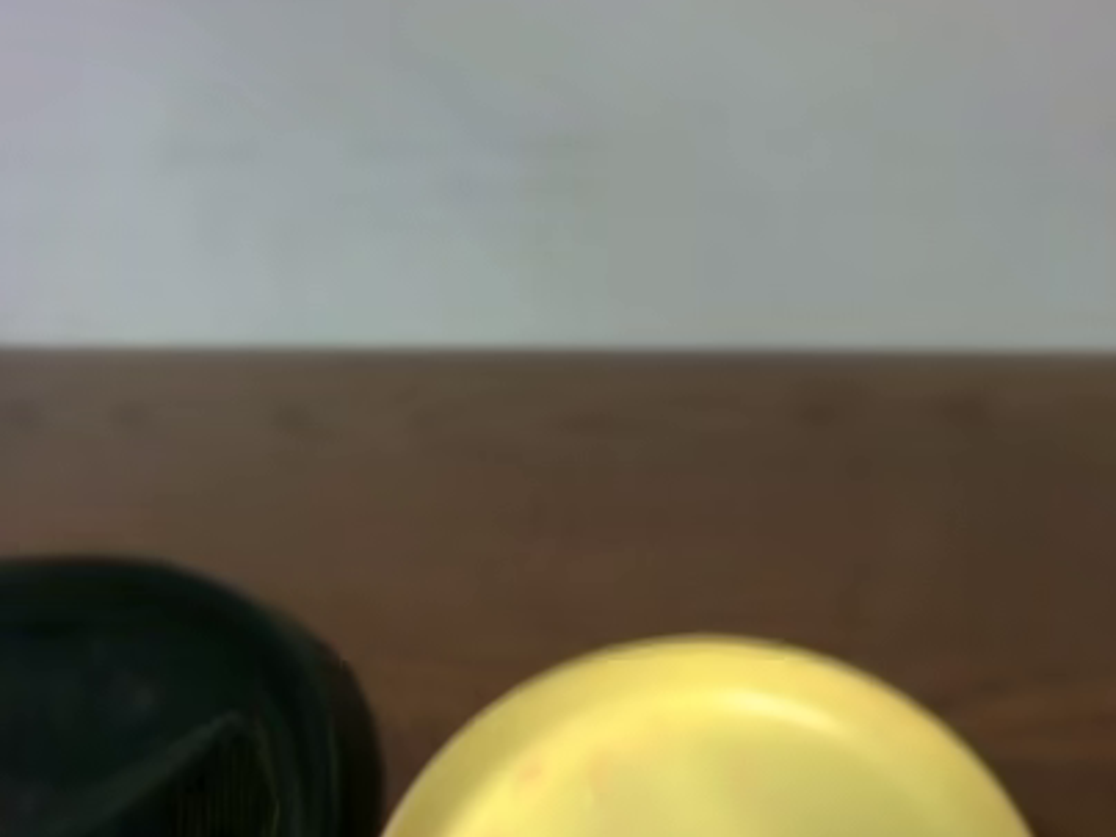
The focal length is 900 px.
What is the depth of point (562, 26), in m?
0.540
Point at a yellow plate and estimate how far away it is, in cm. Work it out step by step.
Pixel: (705, 794)
Edge pixels: (410, 792), (1004, 792)
Apparent span = 1004 - 410 = 594 px
Real span: about 18.2 cm
Distance = focal length * real span / apparent span = 900 * 18.2 / 594 = 27.6 cm
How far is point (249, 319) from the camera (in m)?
0.651
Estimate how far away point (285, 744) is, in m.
0.324
